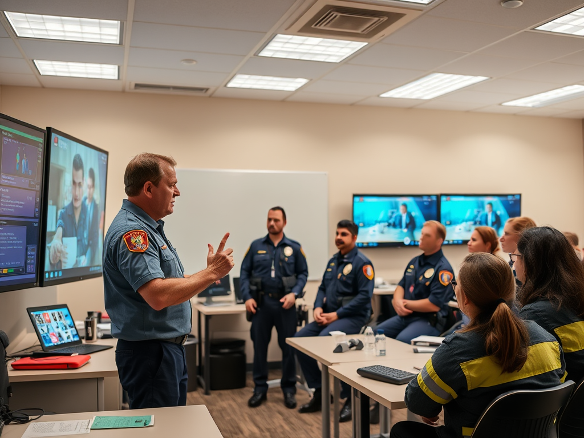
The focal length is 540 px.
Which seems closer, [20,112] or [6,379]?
[6,379]

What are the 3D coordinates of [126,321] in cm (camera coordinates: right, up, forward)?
(-65, -41, 212)

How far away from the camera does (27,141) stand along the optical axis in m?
2.66

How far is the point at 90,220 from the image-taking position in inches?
145

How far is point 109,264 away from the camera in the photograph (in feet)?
6.99

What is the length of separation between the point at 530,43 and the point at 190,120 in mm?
3412

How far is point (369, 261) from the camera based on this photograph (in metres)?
4.66

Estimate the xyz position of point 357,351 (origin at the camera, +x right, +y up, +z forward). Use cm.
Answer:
(39, -78, 314)

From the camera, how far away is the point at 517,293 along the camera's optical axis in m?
2.43

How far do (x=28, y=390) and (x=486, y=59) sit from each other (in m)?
4.21

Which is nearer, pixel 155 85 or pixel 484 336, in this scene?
pixel 484 336

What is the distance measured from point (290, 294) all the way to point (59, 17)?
9.31 feet

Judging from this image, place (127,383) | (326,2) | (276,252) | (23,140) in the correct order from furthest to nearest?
1. (276,252)
2. (326,2)
3. (23,140)
4. (127,383)

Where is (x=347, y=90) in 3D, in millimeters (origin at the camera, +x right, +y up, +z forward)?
(584, 1365, 5684)

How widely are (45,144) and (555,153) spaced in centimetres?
666

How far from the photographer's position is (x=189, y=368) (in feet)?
16.8

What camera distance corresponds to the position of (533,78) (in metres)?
5.26

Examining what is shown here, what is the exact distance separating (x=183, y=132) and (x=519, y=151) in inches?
174

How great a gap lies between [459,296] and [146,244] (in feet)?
3.98

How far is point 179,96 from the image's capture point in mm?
5797

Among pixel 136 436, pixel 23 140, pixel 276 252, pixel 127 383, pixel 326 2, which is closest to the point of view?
pixel 136 436

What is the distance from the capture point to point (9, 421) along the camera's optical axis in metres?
1.88

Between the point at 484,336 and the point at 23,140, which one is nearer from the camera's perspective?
the point at 484,336
